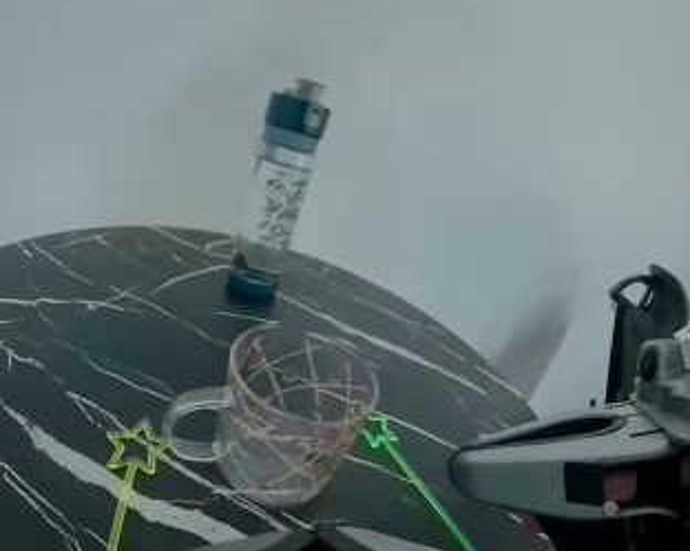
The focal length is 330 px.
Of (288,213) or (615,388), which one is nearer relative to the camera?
(288,213)

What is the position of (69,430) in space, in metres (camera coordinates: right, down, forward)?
(-0.186, 0.095, 0.164)

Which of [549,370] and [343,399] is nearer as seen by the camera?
[343,399]

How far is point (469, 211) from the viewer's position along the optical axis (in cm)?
88.2

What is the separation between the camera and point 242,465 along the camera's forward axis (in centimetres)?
16.5

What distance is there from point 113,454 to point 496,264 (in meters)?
1.024

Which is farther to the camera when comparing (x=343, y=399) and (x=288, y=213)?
(x=288, y=213)

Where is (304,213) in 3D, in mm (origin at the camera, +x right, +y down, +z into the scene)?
(-90, -140, 758)

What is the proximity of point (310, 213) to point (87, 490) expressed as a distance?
0.685 meters

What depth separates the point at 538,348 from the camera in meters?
1.203

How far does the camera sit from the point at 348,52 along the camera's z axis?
2.124ft

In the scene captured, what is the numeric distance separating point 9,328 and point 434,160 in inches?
32.82

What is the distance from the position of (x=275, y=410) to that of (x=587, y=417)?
0.170 meters

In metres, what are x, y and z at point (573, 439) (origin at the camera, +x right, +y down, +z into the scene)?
(0.108, 0.069, 0.127)

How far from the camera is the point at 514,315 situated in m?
1.090

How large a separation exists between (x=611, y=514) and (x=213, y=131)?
2.417 ft

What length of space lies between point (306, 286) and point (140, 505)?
1.331 feet

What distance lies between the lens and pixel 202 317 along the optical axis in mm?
347

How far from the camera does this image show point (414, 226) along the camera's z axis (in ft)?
2.805

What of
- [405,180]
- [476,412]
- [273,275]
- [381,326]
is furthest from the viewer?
[405,180]

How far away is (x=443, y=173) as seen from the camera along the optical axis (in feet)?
2.683

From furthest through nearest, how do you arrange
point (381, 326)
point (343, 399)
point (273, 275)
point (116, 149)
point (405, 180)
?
point (405, 180)
point (116, 149)
point (381, 326)
point (273, 275)
point (343, 399)

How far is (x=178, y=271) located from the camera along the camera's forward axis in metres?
0.429
